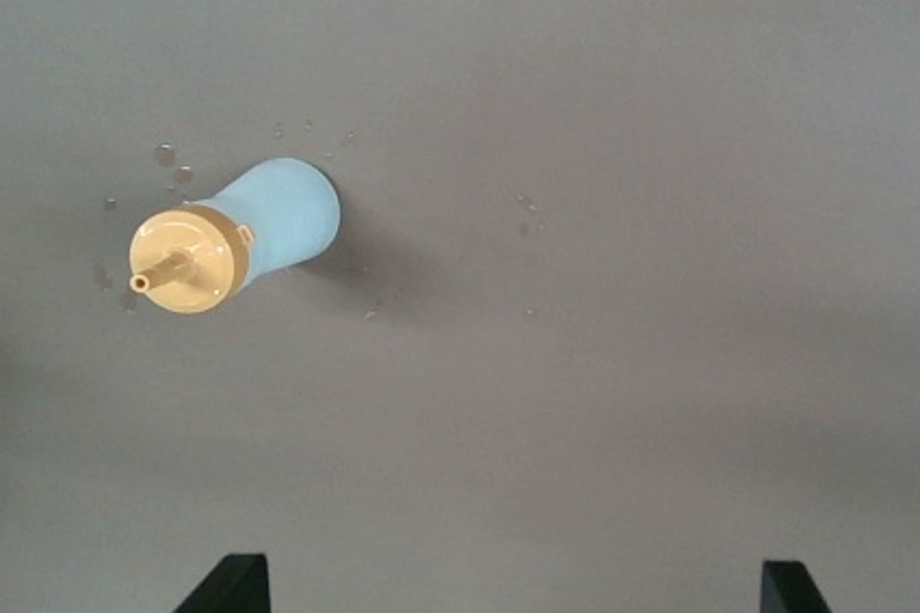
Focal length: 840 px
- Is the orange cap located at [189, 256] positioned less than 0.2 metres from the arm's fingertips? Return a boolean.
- false
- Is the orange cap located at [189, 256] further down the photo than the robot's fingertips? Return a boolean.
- false
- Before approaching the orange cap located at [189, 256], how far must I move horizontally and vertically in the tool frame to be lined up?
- 0.178 metres to the left, 0.039 metres up
